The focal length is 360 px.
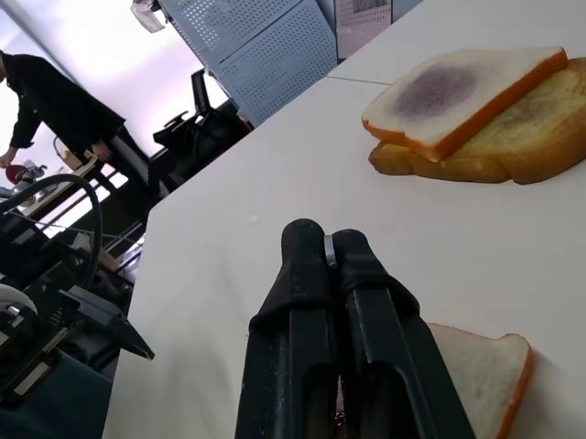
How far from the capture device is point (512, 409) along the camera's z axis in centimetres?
12.3

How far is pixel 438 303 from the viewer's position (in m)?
0.176

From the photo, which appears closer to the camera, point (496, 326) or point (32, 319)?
point (496, 326)

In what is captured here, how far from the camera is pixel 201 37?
1314mm

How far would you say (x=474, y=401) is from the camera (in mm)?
128

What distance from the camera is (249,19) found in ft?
4.336

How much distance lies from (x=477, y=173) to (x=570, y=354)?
111 mm

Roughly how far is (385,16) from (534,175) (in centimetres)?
80.9

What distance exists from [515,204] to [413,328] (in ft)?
0.539

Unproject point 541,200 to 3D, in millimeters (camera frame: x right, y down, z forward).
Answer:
(132, -10, 184)

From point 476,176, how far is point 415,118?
2.64 inches

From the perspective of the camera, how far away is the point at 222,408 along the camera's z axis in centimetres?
20.3

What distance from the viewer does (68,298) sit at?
0.207 metres

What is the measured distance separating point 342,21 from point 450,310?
3.560 feet

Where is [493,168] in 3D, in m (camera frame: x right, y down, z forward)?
(0.117, -0.029, 0.203)

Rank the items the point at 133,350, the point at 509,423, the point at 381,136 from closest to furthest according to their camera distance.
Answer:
the point at 509,423, the point at 133,350, the point at 381,136

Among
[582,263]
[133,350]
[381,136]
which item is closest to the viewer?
[582,263]

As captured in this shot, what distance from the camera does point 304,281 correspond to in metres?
0.068

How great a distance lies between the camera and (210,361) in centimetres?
23.9

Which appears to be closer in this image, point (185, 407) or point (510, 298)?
point (510, 298)

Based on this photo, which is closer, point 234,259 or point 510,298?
point 510,298

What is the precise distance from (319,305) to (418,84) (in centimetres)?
27.8

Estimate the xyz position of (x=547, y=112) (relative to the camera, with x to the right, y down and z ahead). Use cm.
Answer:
(14.7, -6.0, 20.0)
